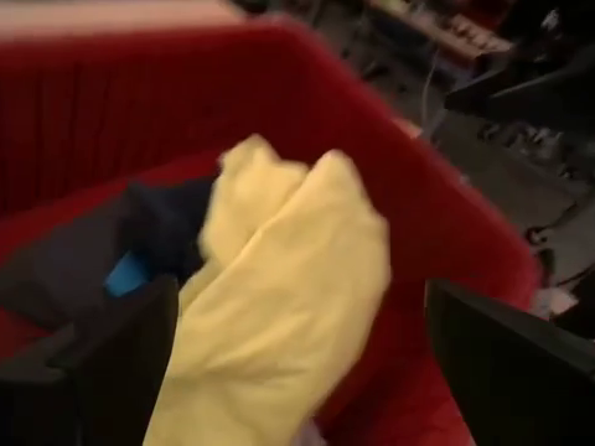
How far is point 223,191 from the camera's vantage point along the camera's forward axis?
0.989ft

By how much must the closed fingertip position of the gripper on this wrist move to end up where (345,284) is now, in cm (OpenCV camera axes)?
(3.2, 2.6, 19.5)

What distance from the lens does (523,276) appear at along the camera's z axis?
427 mm

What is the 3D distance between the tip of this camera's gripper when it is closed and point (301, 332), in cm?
17.0

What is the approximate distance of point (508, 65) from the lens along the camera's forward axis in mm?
340

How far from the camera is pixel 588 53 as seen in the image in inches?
10.62

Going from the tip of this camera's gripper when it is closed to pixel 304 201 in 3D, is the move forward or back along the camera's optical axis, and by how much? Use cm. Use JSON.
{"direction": "forward", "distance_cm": 19.0}

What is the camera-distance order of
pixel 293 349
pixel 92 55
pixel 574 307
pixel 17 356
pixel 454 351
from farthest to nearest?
pixel 574 307, pixel 92 55, pixel 293 349, pixel 454 351, pixel 17 356

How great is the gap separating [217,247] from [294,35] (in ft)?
1.086

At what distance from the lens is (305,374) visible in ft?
0.887

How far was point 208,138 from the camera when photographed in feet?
1.680

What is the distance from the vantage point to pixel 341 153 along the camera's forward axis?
533 millimetres

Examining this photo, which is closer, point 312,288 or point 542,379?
point 542,379

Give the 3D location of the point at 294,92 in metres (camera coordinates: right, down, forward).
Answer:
(-0.005, -0.173, 0.533)

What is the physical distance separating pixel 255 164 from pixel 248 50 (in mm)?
207

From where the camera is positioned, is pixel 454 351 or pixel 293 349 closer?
pixel 454 351

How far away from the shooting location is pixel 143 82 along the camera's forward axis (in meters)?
0.384

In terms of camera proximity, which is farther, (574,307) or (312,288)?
(574,307)

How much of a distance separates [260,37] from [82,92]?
21.6cm

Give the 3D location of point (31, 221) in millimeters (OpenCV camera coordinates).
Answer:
(-262, -2, 378)

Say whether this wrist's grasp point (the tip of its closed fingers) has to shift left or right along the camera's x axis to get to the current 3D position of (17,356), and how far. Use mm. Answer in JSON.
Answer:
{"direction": "left", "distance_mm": 47}

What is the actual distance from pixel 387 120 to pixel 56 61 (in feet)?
1.147

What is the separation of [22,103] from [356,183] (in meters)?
0.279

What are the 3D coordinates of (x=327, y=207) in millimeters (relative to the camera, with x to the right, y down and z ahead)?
(22, -12, 309)

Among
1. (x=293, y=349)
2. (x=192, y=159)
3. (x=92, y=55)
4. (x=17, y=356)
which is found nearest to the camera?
(x=17, y=356)

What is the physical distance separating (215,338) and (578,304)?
621mm

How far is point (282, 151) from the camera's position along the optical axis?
58.0cm
